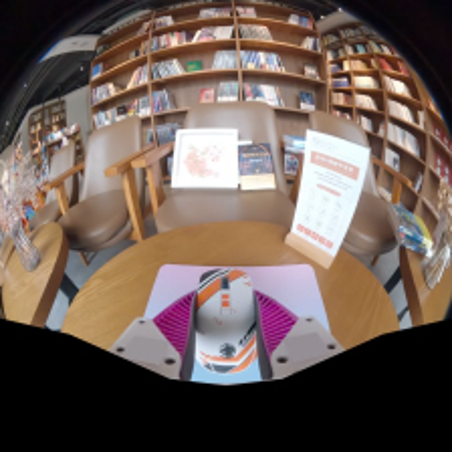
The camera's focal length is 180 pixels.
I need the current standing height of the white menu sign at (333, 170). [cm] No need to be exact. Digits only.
20
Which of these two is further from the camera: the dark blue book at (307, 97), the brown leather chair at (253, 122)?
dark blue book
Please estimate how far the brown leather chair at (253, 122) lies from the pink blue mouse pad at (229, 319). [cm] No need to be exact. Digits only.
88
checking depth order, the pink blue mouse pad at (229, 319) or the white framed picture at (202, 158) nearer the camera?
pink blue mouse pad
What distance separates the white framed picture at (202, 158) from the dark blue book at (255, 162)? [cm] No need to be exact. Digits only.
23
